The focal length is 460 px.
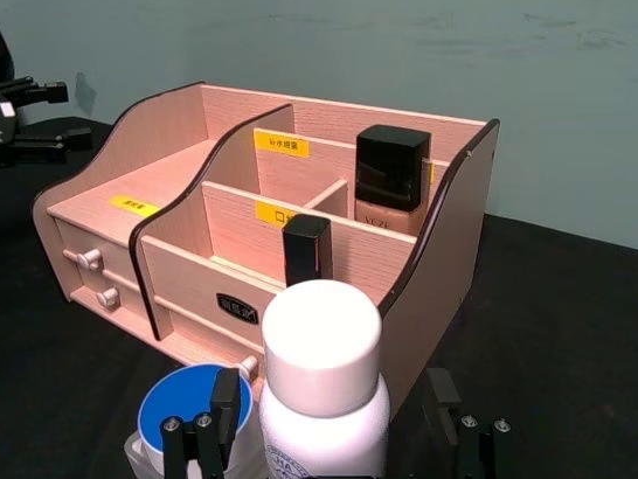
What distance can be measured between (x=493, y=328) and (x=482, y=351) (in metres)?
0.026

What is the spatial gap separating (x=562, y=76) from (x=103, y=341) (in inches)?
16.95

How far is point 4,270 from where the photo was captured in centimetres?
41.6

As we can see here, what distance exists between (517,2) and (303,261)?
1.038 feet

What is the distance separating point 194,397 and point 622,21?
40.8 cm

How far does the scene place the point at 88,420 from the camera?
276mm

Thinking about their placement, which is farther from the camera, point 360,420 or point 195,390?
point 195,390

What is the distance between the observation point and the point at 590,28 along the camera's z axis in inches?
14.55

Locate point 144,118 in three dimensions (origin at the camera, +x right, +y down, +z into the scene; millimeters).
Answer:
(-149, -104, 389)

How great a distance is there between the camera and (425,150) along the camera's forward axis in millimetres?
261

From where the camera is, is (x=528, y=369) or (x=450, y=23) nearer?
(x=528, y=369)

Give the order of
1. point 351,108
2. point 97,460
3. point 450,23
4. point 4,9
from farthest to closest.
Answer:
point 4,9 → point 450,23 → point 351,108 → point 97,460

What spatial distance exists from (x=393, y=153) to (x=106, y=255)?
211mm

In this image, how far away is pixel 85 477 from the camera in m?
0.245

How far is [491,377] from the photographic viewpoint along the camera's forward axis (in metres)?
0.295

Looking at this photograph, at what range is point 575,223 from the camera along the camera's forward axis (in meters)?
0.446

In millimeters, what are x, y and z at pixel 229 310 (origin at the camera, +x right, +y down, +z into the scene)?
(-51, 41, 263)

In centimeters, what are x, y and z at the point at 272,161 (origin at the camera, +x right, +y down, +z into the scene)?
(-3.5, -5.9, 35.1)

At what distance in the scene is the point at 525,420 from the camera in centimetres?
26.8

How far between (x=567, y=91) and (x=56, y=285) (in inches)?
18.67

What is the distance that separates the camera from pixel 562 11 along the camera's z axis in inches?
14.72

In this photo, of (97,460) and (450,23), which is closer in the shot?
(97,460)

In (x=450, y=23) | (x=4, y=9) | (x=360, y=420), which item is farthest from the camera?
(x=4, y=9)
